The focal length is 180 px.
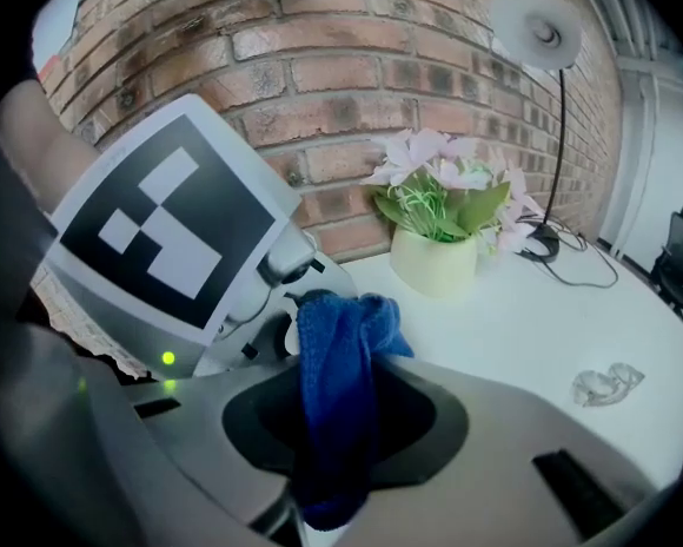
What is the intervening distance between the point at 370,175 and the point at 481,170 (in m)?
0.148

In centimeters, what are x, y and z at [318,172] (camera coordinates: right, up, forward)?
(-3.2, 13.7, 21.9)

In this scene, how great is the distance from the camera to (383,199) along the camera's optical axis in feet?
0.725

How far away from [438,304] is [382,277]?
0.092m

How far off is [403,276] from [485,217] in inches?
5.29

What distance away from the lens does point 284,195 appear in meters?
0.070

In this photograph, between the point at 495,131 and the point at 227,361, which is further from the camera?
the point at 495,131

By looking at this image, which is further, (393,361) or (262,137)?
(262,137)

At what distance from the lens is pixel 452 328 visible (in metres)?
0.179

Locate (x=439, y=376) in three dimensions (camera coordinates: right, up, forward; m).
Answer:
(0.044, -0.048, 0.068)

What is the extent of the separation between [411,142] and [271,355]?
0.713 feet

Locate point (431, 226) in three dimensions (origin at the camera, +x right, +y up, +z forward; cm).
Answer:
(10.6, 5.4, 18.9)

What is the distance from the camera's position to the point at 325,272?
0.126 metres

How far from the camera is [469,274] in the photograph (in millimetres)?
204

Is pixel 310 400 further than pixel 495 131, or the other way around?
pixel 495 131

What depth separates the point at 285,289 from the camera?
104 mm

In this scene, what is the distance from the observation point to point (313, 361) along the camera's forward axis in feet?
0.262

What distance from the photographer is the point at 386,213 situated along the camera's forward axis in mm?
217

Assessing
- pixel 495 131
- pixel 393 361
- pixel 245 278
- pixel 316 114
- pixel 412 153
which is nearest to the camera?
pixel 245 278

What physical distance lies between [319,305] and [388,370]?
0.049m

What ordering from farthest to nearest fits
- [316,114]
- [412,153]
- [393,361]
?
[316,114] → [412,153] → [393,361]

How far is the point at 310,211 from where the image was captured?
0.249 metres

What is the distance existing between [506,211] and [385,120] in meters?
0.195
